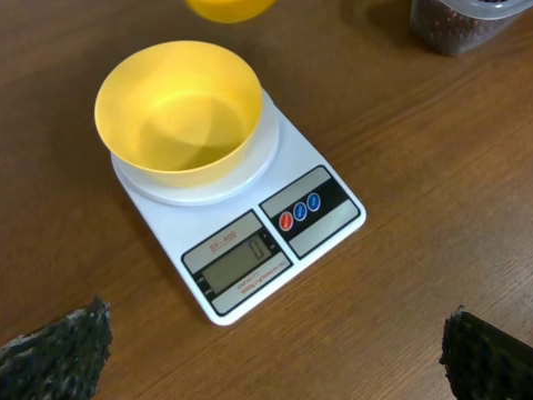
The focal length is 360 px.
Operator: What lateral offset separates the display from the gripper's fingertips? In inches, please. Digits only. Use signs: + is right.
Robot: -0.9
Operator: you're the gripper. is the scale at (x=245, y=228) less than 10 inches from your fingertips? Answer yes or no.
Robot: yes
Operator: What lateral offset do the fingertips have to make up to be aligned with the blue TARE button at (x=312, y=200)? In inches, please. Digits only. Positive means right.
Robot: +1.0
Operator: How far ahead of the fingertips is the blue TARE button at (x=312, y=200), measured along the gripper's pointing direction? In inches, please. Digits only.
Robot: 7.9
Operator: Along the approach vector, what's the offset from the TCP to the display? In inches, please. Digits only.
Robot: 6.4
